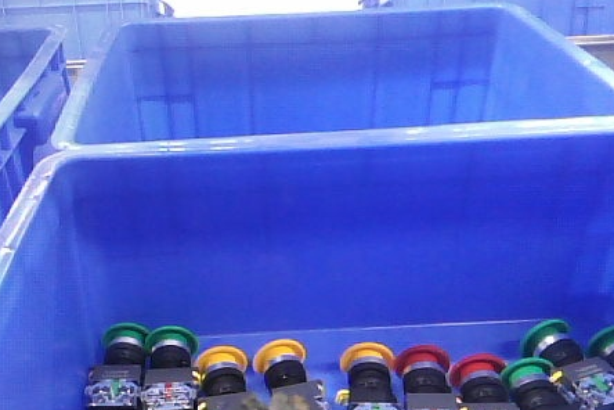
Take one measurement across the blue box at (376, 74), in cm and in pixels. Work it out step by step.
Actual size ≈ 42.3 cm
Endpoints: (75, 88), (603, 65)
Apparent size = √((603 - 75)² + (88 - 65)²) = 529 px
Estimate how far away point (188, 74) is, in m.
0.709
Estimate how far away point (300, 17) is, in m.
0.694
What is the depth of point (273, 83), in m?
0.721
